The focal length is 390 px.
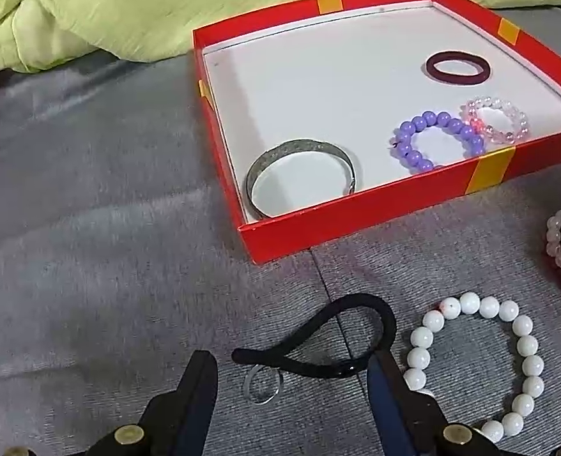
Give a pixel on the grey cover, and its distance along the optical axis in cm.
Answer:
[33,282], 21.7 cm

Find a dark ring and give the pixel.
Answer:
(455,68)

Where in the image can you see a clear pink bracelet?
(493,121)

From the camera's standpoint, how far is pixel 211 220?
8.84 inches

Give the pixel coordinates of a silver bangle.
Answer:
[301,175]

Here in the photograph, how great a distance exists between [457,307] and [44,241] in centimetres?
25.7

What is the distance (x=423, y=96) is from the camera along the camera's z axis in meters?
0.253

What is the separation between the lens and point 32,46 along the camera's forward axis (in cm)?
33.5

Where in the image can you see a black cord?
(334, 337)

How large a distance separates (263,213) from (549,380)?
0.543 ft

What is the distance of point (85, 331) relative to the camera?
18.7cm

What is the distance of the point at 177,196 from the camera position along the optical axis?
24.2cm

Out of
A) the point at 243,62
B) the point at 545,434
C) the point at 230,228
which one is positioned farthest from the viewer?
the point at 243,62

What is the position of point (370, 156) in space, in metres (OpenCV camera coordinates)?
(0.053, -0.043, 0.225)

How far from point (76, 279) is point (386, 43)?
0.306 m

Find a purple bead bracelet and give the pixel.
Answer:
[436,140]

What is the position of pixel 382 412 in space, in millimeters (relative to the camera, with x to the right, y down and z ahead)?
(28, 49, 95)

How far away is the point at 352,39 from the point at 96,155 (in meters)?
0.243

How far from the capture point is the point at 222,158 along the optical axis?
217 mm

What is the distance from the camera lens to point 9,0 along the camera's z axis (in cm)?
30.4

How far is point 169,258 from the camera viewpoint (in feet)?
0.690

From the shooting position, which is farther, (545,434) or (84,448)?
(84,448)

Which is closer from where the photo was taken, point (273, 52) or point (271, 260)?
point (271, 260)
